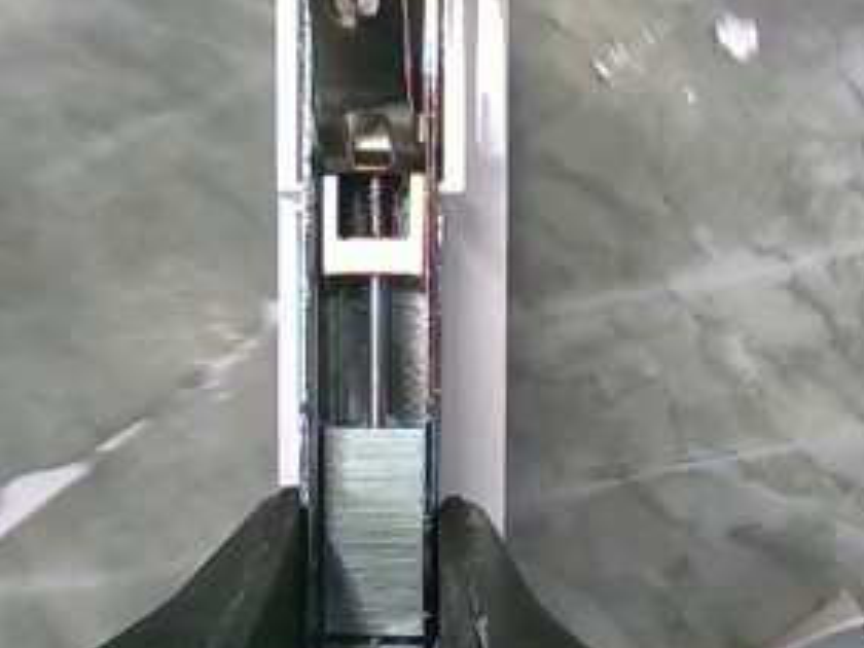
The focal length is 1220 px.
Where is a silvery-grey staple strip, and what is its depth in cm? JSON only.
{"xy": [378, 526], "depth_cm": 14.1}
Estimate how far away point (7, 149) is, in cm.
20.4
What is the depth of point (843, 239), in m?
0.19
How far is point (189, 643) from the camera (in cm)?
9.8
